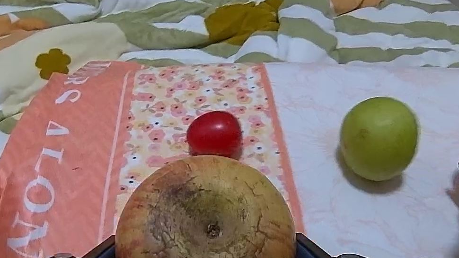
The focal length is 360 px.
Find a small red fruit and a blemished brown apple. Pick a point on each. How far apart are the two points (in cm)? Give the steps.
Small red fruit: pixel (214, 133), depth: about 21.7 cm
Blemished brown apple: pixel (204, 246), depth: about 11.6 cm
Difference across the image: about 4.6 cm
Depth difference = 21.7 - 11.6 = 10.1 cm
Straight-line distance = sqrt(difference across the image^2 + depth difference^2) = sqrt(4.6^2 + 10.1^2) = 11.1 cm
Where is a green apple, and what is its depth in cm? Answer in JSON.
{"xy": [380, 129], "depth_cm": 18.6}
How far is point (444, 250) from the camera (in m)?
0.179
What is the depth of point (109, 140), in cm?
24.0
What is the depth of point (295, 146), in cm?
23.5
